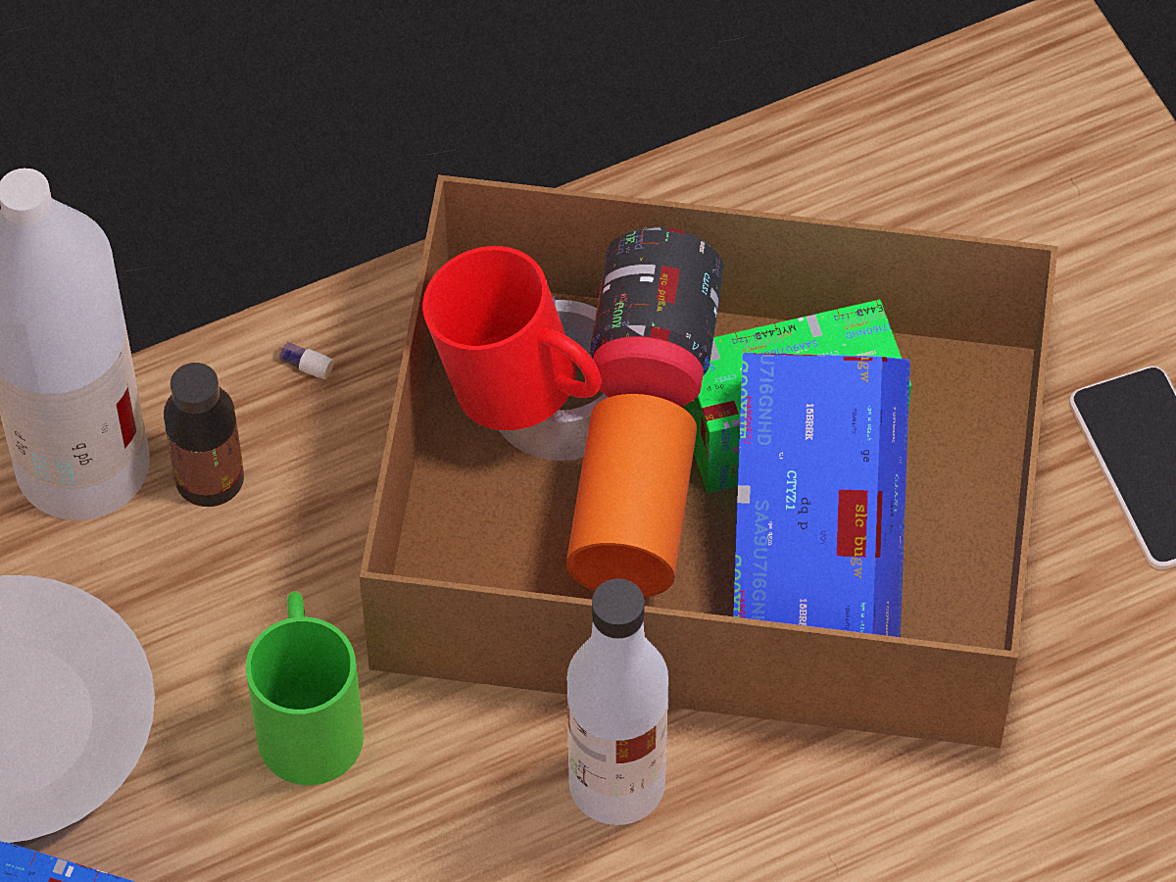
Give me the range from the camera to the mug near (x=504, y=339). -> That's 8.5 feet.
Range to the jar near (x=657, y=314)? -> Estimated at 8.2 feet.
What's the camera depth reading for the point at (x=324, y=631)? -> 8.1 feet or so.
